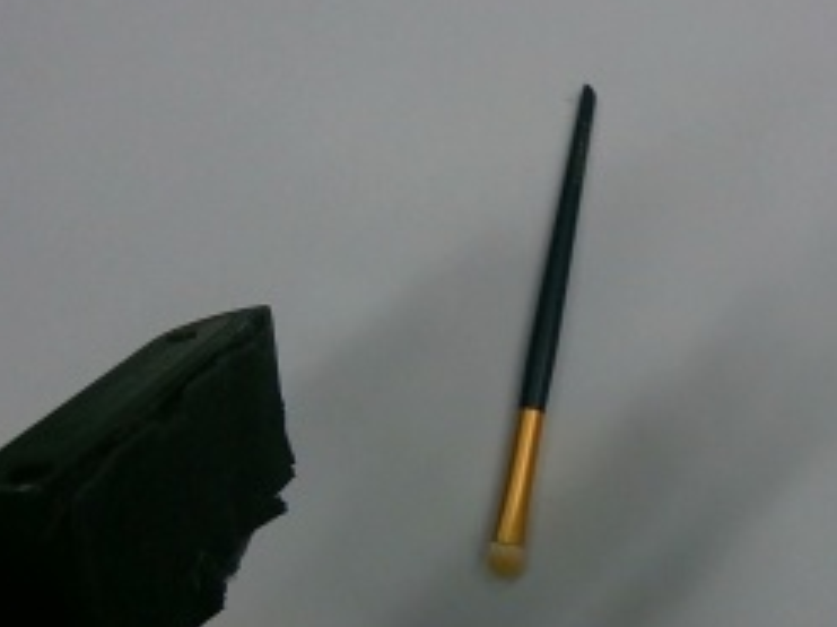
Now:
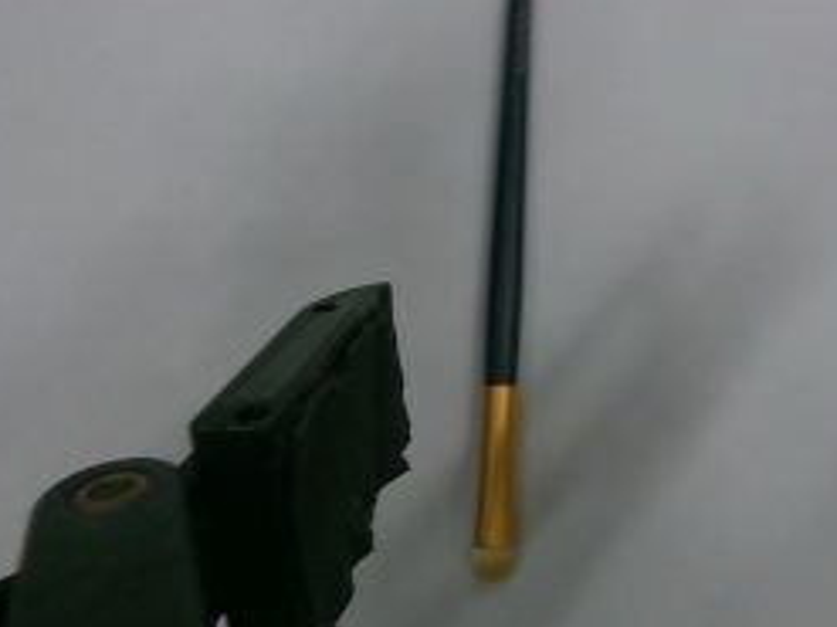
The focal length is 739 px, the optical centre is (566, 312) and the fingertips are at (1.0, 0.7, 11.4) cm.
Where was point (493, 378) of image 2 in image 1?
[526, 402]
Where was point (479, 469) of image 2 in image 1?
[504, 476]
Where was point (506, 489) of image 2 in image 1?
[525, 493]
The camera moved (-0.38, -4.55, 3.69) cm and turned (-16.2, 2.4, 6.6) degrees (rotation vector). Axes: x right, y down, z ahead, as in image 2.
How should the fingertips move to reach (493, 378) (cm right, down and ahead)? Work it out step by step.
Same point in image 1: (526, 402)
Lens distortion: small
Without the rotation = (526, 402) rotated by (16.2, -2.4, -6.6) degrees = (493, 198)
Parallax in y = 198 - 378 = -180 px
Pixels from centre = 198 - 312 = -114 px
Depth = (focal length * move down - pixels from centre * move ahead) / parallax = (739 * (-4.55) - (-114) * 3.69) / (-180) = (-3362.45 - (-420.66)) / (-180) = -2941.79 / (-180) = 16.3 cm
Right of the camera = (x - centre x) * depth / focal length = (493 - 566) * 16.3 / 739 = -1.6 cm
Down from the camera = (y - centre y) * depth / focal length = (378 - 312) * 16.3 / 739 = 1.5 cm
From the fingertips = (right, down, depth) - fingertips = (-1.6, 1.5, 16.3) - (1.0, 0.7, 11.4) = (-2.6, 0.8, 4.9) cm
Between the fingers? no
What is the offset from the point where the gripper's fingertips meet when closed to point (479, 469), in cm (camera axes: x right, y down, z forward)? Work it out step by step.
Same point in image 1: (504, 476)
Lens distortion: small
Without the rotation = (504, 476) rotated by (16.2, -2.4, -6.6) degrees = (481, 273)
Parallax in y = 273 - 469 = -196 px
Pixels from centre = 273 - 312 = -39 px
Depth = (focal length * move down - pixels from centre * move ahead) / parallax = (739 * (-4.55) - (-39) * 3.69) / (-196) = (-3362.45 - (-143.91)) / (-196) = -3218.54 / (-196) = 16.4 cm
Right of the camera = (x - centre x) * depth / focal length = (479 - 566) * 16.4 / 739 = -1.9 cm
Down from the camera = (y - centre y) * depth / focal length = (469 - 312) * 16.4 / 739 = 3.5 cm
From the fingertips = (right, down, depth) - fingertips = (-1.9, 3.5, 16.4) - (1.0, 0.7, 11.4) = (-2.9, 2.8, 5.0) cm
Between the fingers? no
